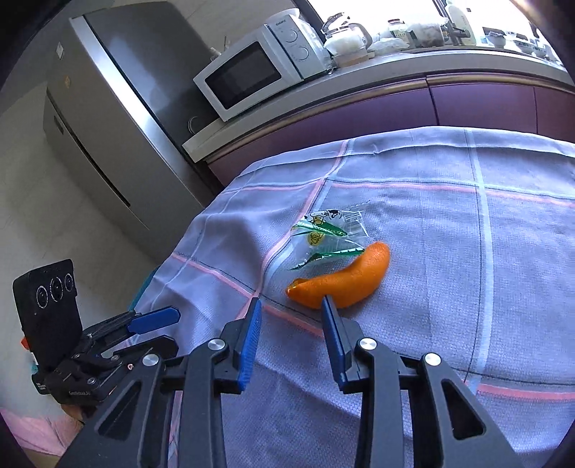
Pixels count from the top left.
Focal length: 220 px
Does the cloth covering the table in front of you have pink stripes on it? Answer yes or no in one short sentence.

Yes, the cloth has pink stripes on it.

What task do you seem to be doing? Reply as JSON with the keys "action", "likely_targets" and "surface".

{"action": "reaching to pick something up or having just put it down", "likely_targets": ["orange object", "crumpled clear and green wrapper"], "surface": "table"}

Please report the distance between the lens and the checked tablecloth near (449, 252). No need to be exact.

119 millimeters

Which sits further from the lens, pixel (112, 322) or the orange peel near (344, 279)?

pixel (112, 322)

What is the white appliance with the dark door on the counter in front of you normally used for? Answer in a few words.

Heating up food

